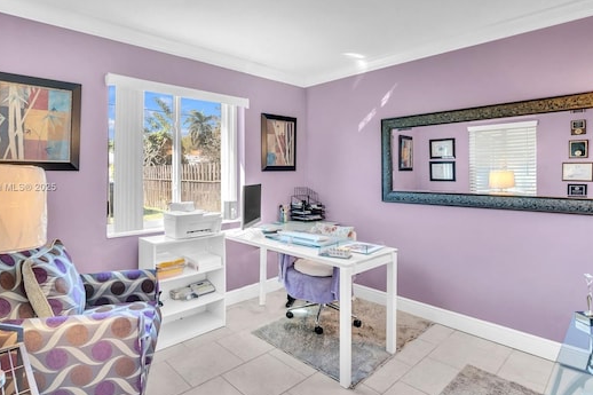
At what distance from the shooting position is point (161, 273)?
280cm

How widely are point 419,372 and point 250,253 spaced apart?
1951 millimetres

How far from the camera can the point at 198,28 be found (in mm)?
2666

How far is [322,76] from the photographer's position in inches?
158

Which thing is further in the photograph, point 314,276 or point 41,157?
point 314,276

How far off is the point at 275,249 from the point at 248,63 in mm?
2019

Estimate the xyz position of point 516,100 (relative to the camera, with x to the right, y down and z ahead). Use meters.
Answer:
(1.70, -0.76, 2.76)

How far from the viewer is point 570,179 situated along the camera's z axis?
256 cm

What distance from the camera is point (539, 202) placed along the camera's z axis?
2680 millimetres

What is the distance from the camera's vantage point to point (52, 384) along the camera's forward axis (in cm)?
142

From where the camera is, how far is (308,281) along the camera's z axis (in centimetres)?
291

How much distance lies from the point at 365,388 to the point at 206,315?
5.10ft

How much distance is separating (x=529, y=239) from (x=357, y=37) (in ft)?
6.93

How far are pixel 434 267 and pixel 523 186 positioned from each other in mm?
1005

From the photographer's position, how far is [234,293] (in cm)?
357

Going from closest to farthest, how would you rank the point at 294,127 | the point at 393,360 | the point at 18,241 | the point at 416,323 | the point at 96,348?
the point at 18,241
the point at 96,348
the point at 393,360
the point at 416,323
the point at 294,127

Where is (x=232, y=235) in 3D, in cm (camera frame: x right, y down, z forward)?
(-59, 35, 316)

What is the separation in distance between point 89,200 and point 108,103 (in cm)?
78

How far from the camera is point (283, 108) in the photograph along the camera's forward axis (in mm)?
4012

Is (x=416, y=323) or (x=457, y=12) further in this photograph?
(x=416, y=323)

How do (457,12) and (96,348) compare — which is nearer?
(96,348)

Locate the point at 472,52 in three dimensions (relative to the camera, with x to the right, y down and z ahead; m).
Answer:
(1.46, -1.22, 2.95)

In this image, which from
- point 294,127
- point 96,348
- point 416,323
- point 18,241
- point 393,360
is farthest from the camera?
point 294,127
